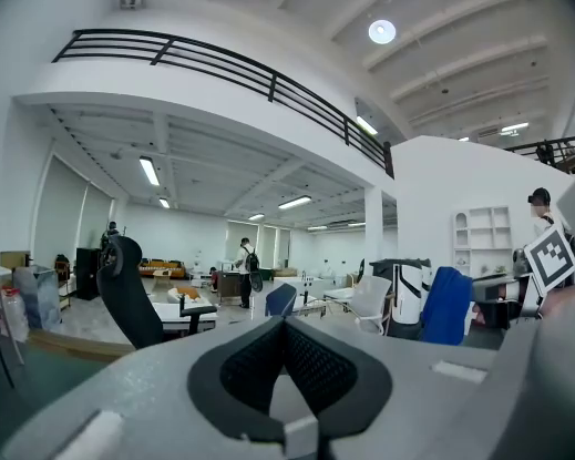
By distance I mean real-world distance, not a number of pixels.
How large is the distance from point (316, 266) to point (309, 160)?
449.1 cm

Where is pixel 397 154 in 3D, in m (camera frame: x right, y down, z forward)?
(2.599, -1.797, 3.441)

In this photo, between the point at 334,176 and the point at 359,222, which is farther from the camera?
the point at 359,222

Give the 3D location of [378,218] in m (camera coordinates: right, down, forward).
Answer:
(1.606, -0.204, 2.787)

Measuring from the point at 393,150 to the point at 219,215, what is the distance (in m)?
5.43

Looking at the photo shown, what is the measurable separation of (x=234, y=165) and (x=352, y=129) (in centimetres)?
234.1

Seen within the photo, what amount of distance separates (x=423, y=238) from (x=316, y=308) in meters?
2.64

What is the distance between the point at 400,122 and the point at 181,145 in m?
5.61

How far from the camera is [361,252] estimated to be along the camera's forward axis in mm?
5414

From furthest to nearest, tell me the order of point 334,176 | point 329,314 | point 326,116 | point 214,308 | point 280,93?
point 334,176
point 326,116
point 280,93
point 329,314
point 214,308

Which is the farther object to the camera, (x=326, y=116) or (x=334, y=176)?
(x=334, y=176)

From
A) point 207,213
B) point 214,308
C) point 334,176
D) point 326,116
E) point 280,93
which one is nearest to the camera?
point 214,308

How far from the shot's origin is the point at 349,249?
5634 mm

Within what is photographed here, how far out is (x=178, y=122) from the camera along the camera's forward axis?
5.618 ft

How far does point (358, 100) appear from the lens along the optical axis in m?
3.46

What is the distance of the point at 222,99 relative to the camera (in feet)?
4.60

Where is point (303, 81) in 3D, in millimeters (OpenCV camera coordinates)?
(294, -2577, 2381)

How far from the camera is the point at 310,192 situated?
4060 mm

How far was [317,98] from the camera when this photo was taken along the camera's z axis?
7.790ft

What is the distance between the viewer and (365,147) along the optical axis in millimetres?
3083

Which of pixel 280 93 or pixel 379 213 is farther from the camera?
pixel 379 213

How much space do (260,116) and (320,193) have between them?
272.9 centimetres

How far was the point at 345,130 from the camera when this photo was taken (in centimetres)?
274.4
